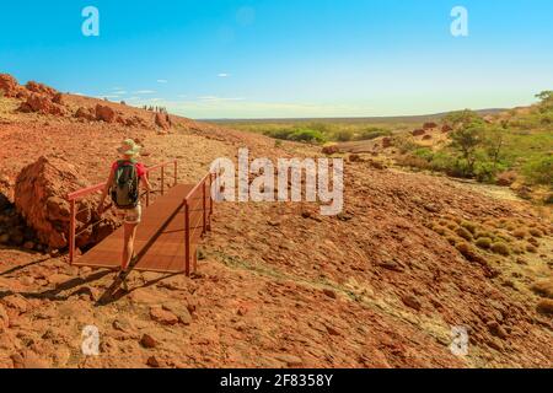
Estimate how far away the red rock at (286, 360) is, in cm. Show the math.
Endpoints: (273, 358), (303, 362)
Physical size ≈ 33.7 cm
Apparent size = √((303 - 273)² + (362 - 358)²) = 30 px
Focal length ≈ 380 px
Distance from the camera = focal length · physical size / apparent size = 380 · 33.7 / 30 = 426.9 cm
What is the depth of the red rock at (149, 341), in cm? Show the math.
Endpoints: (139, 341), (157, 341)
Physical size ≈ 18.9 cm
Apparent size = 157 - 139 = 18 px
Distance from the camera = focal length · physical size / apparent size = 380 · 18.9 / 18 = 399.0 cm
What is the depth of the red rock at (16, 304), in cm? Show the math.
Endpoints: (2, 304), (28, 303)
Physical size ≈ 30.4 cm
Apparent size = √((28 - 2)² + (304 - 303)²) = 26 px
Distance from the camera = focal length · physical size / apparent size = 380 · 30.4 / 26 = 444.3 cm
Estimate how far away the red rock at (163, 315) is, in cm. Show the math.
Endpoints: (149, 310), (178, 322)
Physical size ≈ 37.8 cm
Apparent size = √((178 - 149)² + (322 - 310)²) = 31 px
Distance from the camera = focal length · physical size / apparent size = 380 · 37.8 / 31 = 463.4 cm
